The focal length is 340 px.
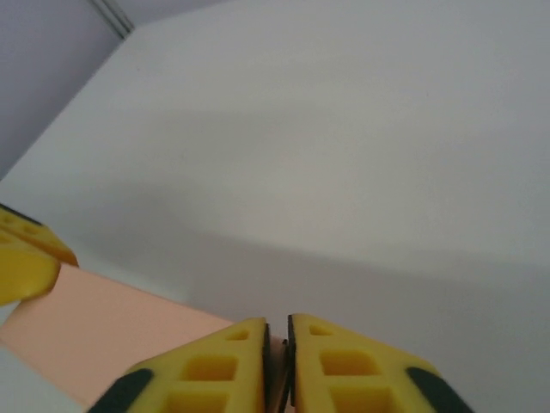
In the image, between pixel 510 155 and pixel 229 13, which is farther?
pixel 229 13

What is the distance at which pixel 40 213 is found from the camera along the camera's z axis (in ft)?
1.379

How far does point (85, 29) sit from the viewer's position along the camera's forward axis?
66.8 centimetres

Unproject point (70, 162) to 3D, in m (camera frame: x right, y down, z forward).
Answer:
(-0.289, -0.061, 0.467)

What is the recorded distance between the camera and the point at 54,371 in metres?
0.122

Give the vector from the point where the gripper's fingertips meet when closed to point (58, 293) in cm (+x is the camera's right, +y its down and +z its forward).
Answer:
(-9.4, 0.2, 4.9)

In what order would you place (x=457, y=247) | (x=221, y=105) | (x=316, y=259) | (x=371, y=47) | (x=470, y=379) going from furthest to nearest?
(x=221, y=105), (x=371, y=47), (x=316, y=259), (x=457, y=247), (x=470, y=379)

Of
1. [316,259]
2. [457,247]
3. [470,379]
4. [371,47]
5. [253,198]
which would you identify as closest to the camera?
[470,379]

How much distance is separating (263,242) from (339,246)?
0.058m

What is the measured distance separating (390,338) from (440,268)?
0.157 feet

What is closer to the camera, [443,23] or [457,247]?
[457,247]

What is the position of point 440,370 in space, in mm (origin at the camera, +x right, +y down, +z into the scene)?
(79, 79, 160)

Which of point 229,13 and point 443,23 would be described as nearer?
point 443,23

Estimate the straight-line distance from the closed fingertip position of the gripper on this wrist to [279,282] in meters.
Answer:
0.131

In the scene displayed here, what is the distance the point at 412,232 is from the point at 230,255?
12.9cm

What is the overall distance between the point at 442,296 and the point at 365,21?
0.299 m

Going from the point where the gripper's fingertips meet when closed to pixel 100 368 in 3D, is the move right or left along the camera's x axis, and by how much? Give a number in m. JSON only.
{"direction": "left", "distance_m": 0.062}

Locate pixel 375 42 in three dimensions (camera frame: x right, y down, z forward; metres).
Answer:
(0.097, -0.159, 0.325)

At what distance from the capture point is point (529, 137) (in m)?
0.207

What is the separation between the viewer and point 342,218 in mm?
231

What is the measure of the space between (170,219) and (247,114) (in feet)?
0.437

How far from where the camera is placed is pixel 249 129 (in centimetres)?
33.3

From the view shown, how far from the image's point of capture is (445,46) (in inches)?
11.12

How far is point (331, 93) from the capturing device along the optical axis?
1.019 feet

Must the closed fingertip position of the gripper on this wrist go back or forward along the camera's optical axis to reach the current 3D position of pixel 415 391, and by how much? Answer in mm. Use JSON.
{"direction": "back", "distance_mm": 37}

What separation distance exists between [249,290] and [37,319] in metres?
0.123

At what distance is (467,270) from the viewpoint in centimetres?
18.0
